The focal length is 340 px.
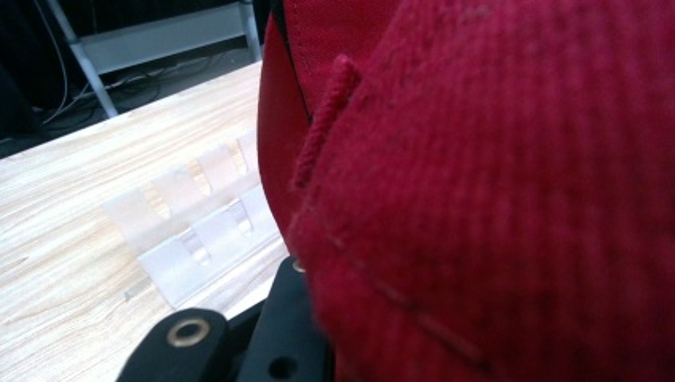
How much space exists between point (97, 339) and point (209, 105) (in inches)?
12.65

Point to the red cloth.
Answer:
(510,198)

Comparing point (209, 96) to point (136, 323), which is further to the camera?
point (209, 96)

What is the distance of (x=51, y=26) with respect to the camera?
4.848ft

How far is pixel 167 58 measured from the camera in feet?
6.470

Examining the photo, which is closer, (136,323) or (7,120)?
(136,323)

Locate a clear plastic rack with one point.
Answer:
(195, 231)

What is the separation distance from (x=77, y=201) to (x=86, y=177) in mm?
37

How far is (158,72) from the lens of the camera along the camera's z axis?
77.59 inches

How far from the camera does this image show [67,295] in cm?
26.8

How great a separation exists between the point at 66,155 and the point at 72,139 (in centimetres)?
3.3

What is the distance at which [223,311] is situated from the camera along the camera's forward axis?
0.259m

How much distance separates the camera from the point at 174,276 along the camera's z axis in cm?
28.0

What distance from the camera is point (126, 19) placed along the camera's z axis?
1658mm

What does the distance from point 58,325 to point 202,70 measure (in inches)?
80.29

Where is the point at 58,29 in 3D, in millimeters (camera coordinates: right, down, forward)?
(-1244, -725, 1509)

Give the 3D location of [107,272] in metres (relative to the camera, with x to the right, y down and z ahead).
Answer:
(-0.192, 0.066, 0.282)

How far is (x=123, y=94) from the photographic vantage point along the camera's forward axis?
181.8 cm

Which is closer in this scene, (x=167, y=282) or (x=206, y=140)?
(x=167, y=282)
